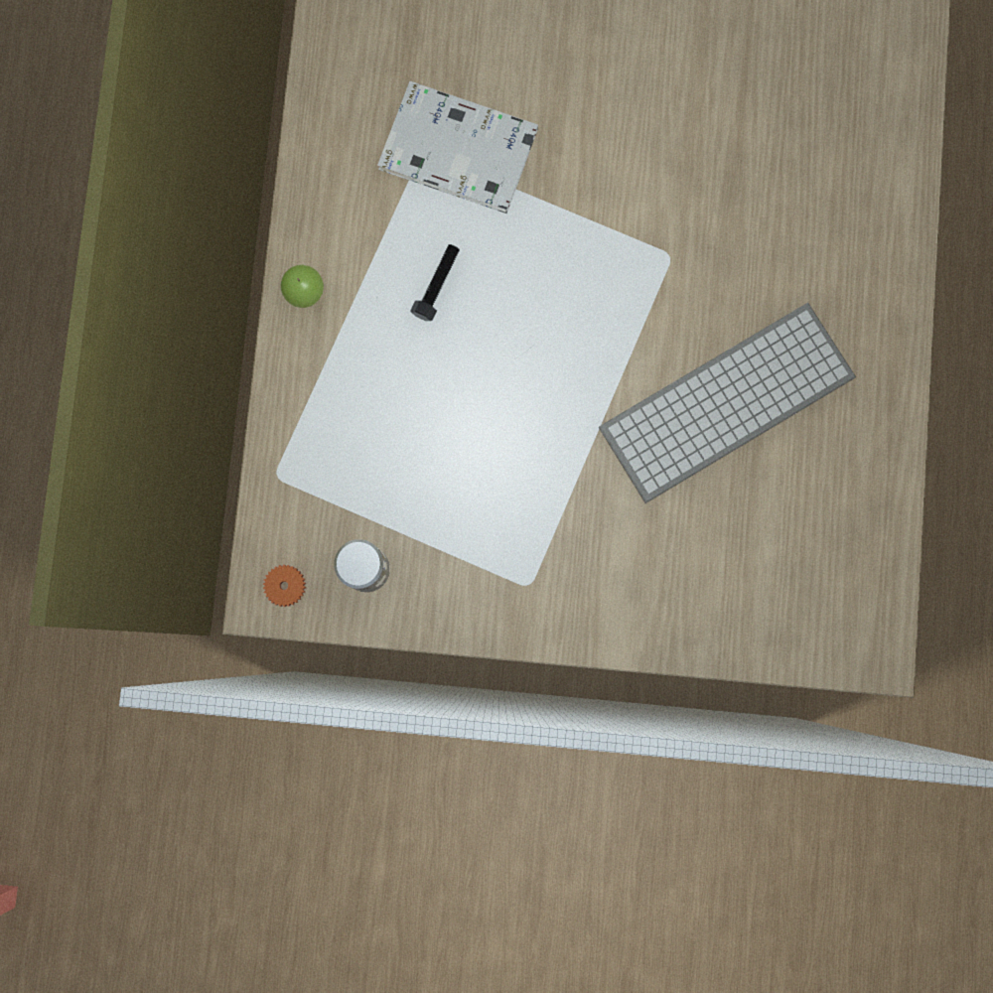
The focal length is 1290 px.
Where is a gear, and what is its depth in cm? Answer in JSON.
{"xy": [292, 589], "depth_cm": 183.9}
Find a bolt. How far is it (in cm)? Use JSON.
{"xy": [435, 286], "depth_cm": 188.1}
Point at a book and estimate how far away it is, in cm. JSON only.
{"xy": [458, 147], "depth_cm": 191.1}
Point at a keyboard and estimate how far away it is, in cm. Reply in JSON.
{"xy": [726, 402], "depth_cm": 186.9}
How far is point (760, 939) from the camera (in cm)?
253.6
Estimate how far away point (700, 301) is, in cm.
190.3
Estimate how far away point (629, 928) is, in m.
2.54
